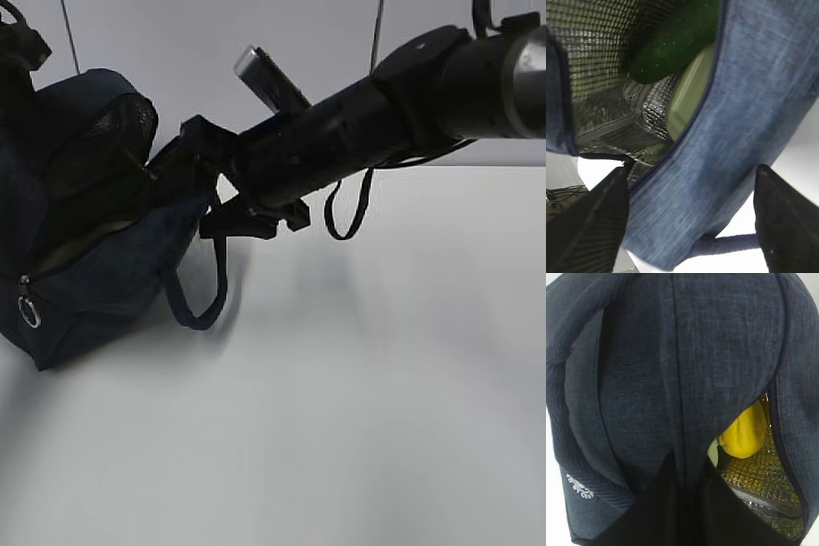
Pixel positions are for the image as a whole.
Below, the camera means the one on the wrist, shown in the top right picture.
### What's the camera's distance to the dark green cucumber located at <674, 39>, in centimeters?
22.8 cm

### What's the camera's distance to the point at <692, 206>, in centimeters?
13.3 cm

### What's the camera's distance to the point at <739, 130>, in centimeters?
12.2 cm

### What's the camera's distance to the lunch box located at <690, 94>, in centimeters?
25.5 cm

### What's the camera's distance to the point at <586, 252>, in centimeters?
7.8 cm

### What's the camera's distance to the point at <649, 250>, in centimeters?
13.5 cm

